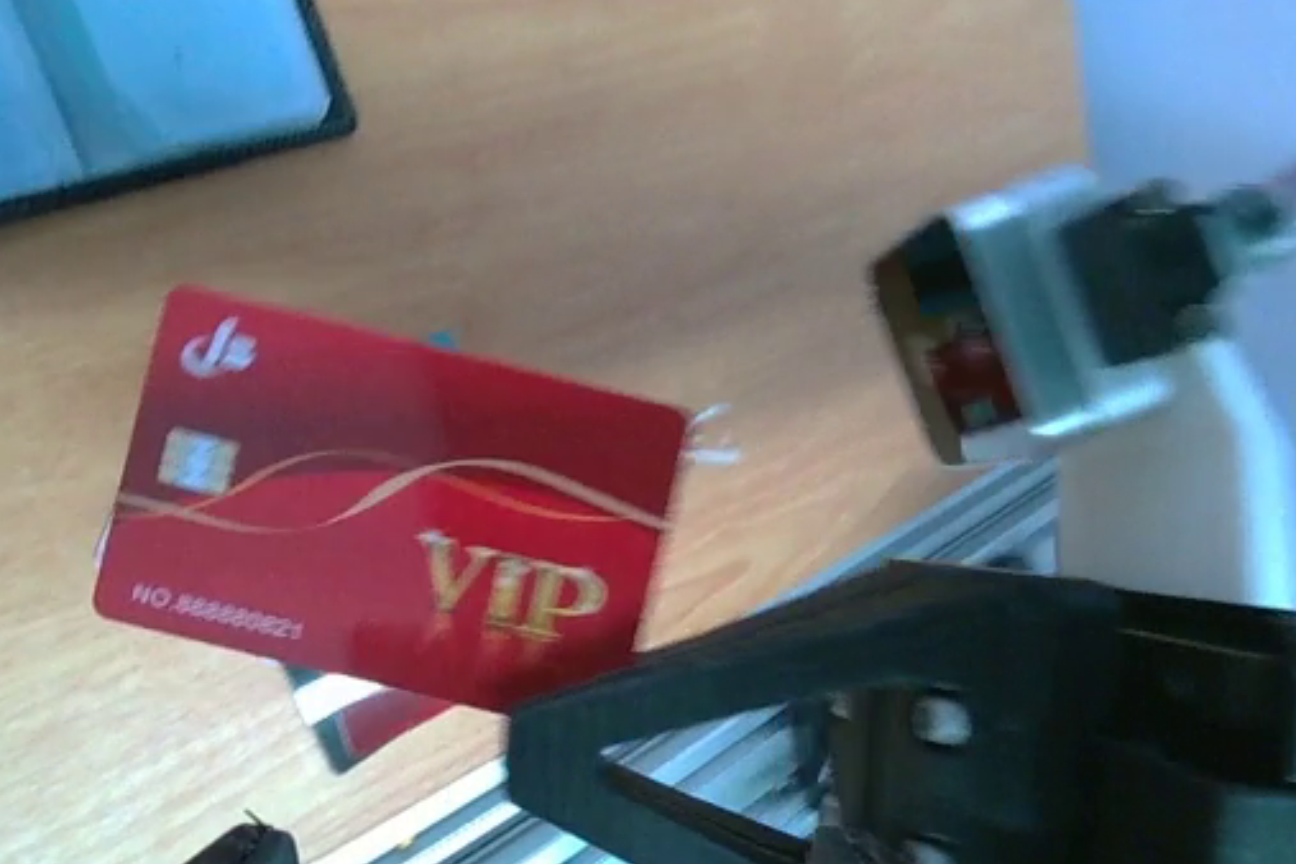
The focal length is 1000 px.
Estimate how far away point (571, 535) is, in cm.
15.2
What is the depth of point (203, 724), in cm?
28.3
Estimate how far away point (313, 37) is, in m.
0.286
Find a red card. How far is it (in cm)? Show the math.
Position in the image: (351, 499)
Edge pixels: (132, 447), (650, 577)
Size in pixels = sqrt((650 - 132)**2 + (577 - 447)**2) = 534 px
Physical size ~ 8.0 cm
Distance from the camera = focal length * physical size / size in pixels = 1000 * 8.0 / 534 = 15.0 cm
